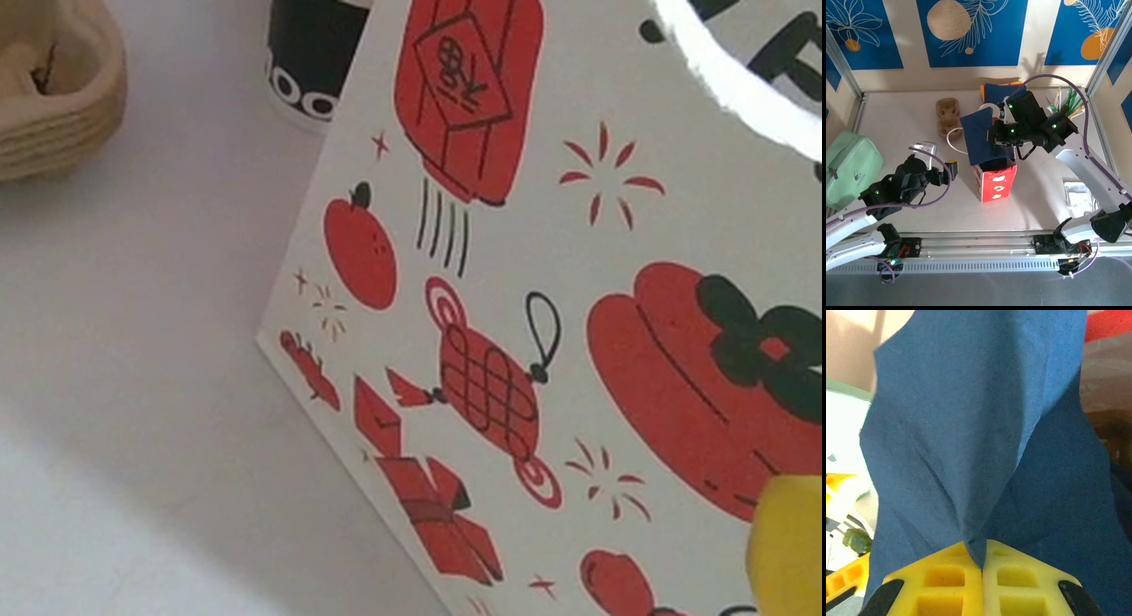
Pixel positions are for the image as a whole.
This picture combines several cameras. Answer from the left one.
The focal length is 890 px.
Looking at the gripper, is the open bag at pixel (580, 331) off to its left or its right?
Right.
Along the gripper's pointing direction, how far is the fingertip plane from the open bag at pixel (580, 331)? [cm]
Around 9.5 centimeters.
